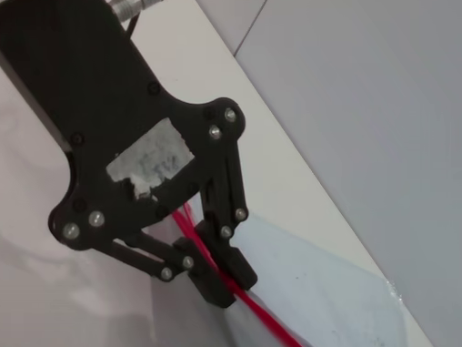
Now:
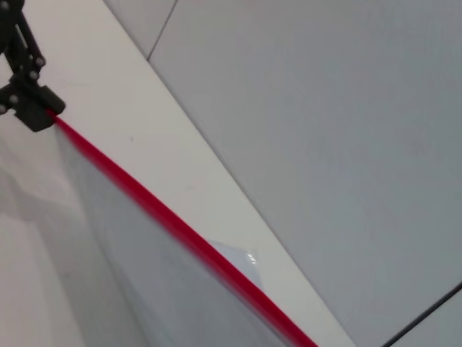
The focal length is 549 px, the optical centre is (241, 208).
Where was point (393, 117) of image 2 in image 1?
out of view
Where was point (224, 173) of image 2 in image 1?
[310, 175]
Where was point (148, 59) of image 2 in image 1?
[235, 55]
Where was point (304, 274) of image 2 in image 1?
[392, 286]
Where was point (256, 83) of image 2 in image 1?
[352, 82]
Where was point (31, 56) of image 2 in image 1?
moved
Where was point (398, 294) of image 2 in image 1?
out of view
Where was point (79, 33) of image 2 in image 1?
[170, 27]
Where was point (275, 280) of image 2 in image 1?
[362, 290]
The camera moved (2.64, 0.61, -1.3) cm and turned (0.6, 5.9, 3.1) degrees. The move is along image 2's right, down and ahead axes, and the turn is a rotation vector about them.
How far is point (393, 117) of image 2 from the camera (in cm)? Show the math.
Same point in image 1: out of view, so can't triangulate
Depth ≈ 41.3 cm
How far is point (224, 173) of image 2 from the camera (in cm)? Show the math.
Same point in image 1: (310, 175)
Lens distortion: small
Without the rotation = (310, 175) rotated by (-0.6, -5.9, -3.1) degrees = (251, 179)
Shift in x = 251 − 224 = 27 px
Pixels from centre = 251 − 241 = 10 px
Depth = (focal length × move right − pixels from centre × move ahead) / shift = (549 × 2.64 − 10 × (-1.3)) / 27 = (1449.36 − (-13)) / 27 = 1462.36 / 27 = 54.2 cm
